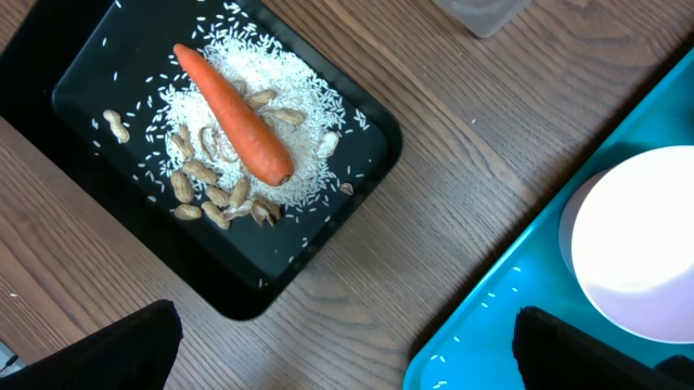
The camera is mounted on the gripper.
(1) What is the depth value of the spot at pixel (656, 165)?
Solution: Roughly 22 centimetres.
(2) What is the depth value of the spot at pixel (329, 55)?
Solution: Roughly 27 centimetres.
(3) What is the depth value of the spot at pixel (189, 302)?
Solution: Roughly 30 centimetres.
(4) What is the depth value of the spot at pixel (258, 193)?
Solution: Roughly 27 centimetres.
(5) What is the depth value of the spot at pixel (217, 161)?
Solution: Roughly 28 centimetres.
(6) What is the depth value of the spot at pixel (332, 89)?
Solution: Roughly 26 centimetres.
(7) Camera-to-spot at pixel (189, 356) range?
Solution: Depth: 30 centimetres.
